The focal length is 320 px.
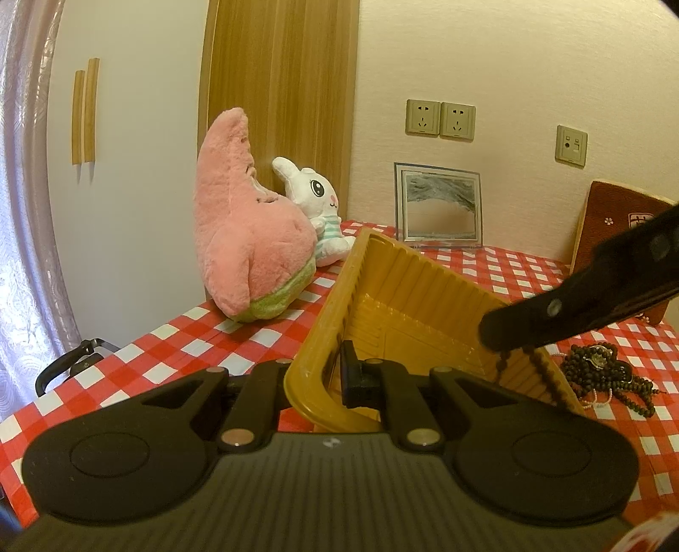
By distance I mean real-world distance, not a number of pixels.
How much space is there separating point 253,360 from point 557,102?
2.655ft

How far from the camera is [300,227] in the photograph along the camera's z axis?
0.344 meters

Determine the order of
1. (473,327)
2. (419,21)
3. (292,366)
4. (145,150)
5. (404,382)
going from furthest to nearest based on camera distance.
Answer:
(419,21)
(145,150)
(473,327)
(292,366)
(404,382)

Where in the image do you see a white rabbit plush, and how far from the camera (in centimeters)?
(318,208), 47.9 centimeters

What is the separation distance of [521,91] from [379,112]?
36.4 cm

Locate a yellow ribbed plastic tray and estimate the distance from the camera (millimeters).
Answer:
[408,306], 337 millimeters

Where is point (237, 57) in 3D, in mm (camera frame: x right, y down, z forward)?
(-125, -281, 342)

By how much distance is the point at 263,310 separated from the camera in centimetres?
32.6

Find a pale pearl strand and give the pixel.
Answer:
[609, 398]

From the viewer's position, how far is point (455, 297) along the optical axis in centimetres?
32.9

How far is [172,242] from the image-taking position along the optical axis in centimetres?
42.7

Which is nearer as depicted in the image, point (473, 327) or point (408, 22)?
point (473, 327)

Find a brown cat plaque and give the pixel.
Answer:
(615, 225)

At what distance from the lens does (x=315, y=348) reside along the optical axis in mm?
133

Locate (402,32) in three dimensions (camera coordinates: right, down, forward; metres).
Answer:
(0.181, -0.590, 0.617)

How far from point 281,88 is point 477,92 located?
1.540 feet

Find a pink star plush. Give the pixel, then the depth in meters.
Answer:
(251, 238), 0.299 meters

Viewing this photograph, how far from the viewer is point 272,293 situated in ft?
1.062

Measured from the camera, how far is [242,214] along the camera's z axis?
309mm

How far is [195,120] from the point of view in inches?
13.43

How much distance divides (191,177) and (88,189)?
0.376m

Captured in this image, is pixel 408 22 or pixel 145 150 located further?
pixel 408 22
